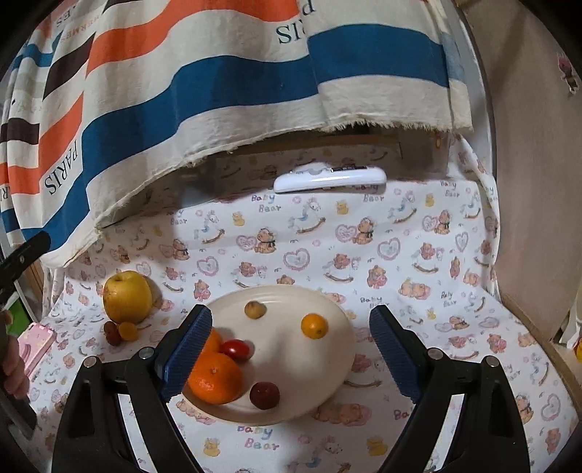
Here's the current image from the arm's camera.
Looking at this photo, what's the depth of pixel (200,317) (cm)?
9.7

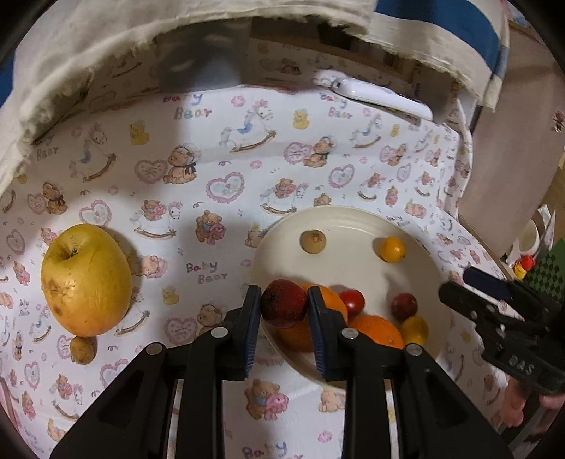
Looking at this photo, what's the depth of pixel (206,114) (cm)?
13.5

